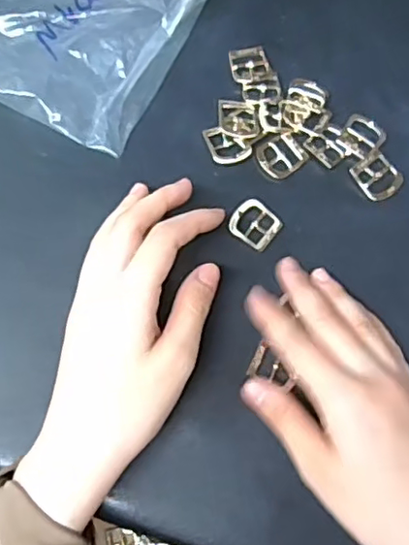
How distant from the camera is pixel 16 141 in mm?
377

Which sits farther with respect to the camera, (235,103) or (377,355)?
(235,103)

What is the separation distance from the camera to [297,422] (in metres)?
0.313

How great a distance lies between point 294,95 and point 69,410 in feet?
0.777

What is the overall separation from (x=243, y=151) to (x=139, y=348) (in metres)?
0.153

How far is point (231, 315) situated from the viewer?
0.350 m

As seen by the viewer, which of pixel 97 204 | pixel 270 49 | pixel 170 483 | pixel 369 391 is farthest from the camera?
pixel 270 49

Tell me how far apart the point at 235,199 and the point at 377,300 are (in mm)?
102

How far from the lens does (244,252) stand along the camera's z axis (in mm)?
362

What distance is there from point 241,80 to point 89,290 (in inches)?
6.89

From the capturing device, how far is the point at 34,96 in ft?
1.229

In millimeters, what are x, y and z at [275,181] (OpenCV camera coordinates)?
(43, -56, 379)

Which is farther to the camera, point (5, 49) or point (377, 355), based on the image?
point (5, 49)

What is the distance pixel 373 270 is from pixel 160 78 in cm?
18.1

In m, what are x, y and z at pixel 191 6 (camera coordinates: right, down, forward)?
(-0.009, -0.173, 0.401)

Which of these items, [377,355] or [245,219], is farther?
[245,219]

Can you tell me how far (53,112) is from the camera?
14.77 inches

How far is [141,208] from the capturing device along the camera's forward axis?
326 mm

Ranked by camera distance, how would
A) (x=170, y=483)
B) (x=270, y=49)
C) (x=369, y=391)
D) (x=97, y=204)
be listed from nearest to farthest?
(x=369, y=391) → (x=170, y=483) → (x=97, y=204) → (x=270, y=49)

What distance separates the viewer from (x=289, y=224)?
37.3 cm

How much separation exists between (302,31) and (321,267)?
0.166 metres

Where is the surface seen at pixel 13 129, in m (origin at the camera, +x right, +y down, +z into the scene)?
(-0.120, -0.090, 0.379)

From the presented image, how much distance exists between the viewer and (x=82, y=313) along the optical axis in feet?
1.025
